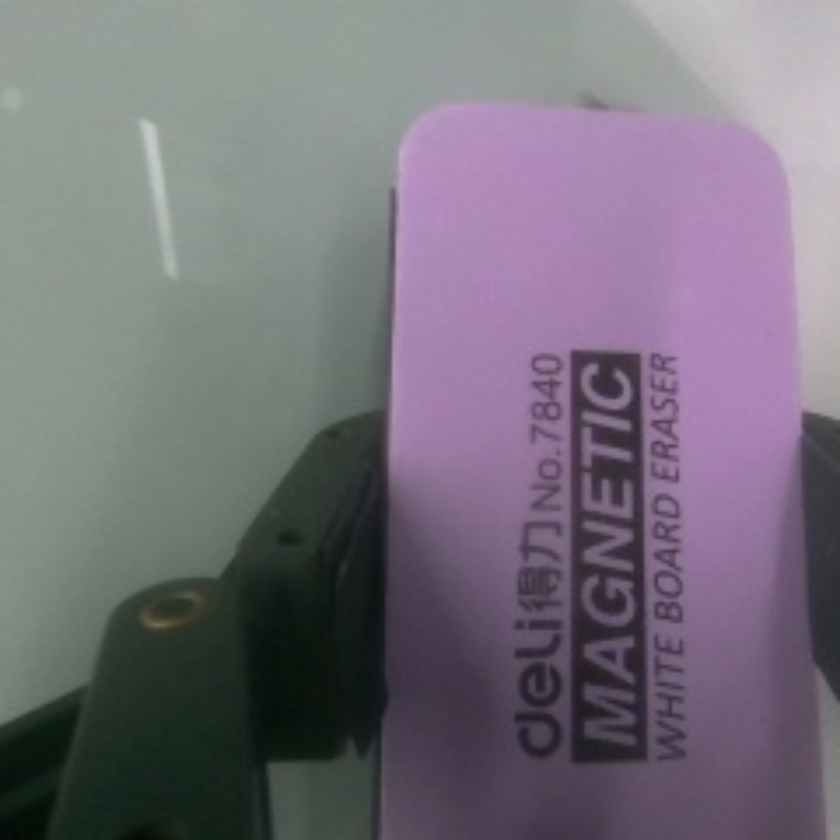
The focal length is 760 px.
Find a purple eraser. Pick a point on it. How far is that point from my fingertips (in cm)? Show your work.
Where the fingertips would meet: pixel (576, 470), depth ~ 11.4 cm
Purple eraser: pixel (600, 673), depth ~ 7.8 cm
Forward = object depth - fingertip depth = 7.8 - 11.4 = -3.6 cm
Right of the fingertips ~ 0.0 cm
Down from the fingertips ~ 1.8 cm
Total distance = sqrt(forward**2 + right**2 + down**2) = sqrt((-3.6)**2 + 0.0**2 + 1.8**2) = 4.0 cm
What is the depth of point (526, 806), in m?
0.076
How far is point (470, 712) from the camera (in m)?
0.076
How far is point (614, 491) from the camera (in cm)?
8.0
